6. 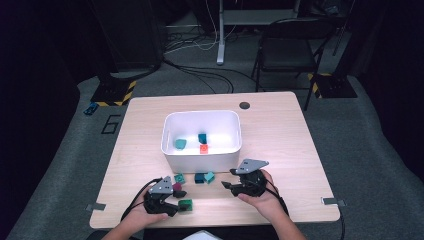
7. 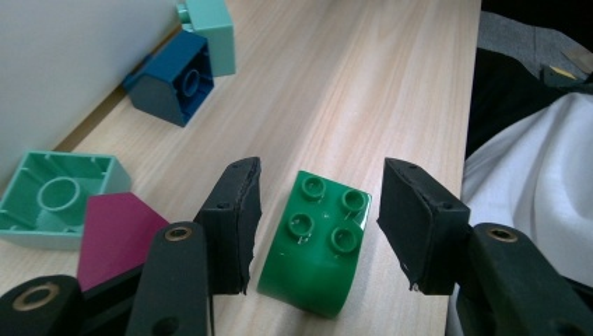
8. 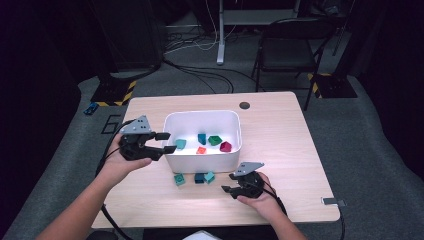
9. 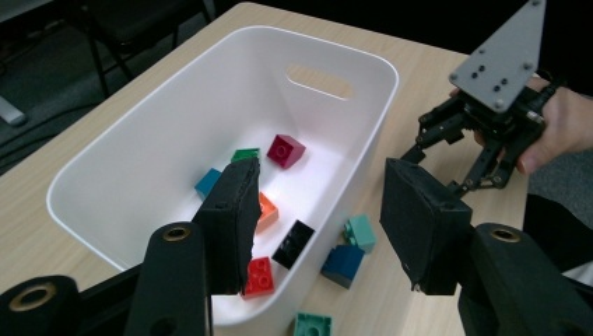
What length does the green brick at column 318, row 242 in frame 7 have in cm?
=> About 4.9 cm.
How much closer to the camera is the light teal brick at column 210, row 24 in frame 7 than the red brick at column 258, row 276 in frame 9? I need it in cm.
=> 14.8 cm.
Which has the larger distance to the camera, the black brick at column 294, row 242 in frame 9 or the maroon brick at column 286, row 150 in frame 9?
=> The maroon brick.
